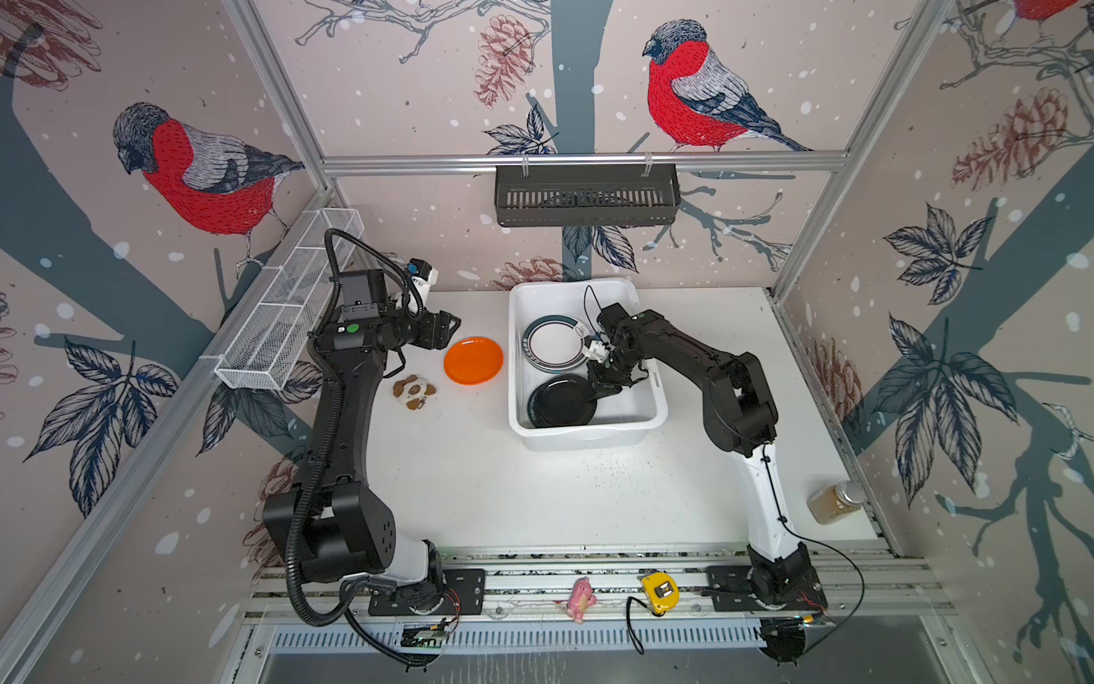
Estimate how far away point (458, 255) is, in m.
1.180
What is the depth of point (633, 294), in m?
1.037
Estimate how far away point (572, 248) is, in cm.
116.8
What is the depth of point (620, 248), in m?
1.180
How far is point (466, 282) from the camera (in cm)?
125.1
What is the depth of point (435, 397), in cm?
101.9
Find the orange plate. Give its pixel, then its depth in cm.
(476, 362), 105.7 cm
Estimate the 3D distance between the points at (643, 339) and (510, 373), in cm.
30.3
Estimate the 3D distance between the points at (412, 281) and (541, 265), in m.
0.574
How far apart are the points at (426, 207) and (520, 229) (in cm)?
24.8
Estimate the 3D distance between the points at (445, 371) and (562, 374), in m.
0.300
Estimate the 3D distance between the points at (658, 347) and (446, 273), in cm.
75.2
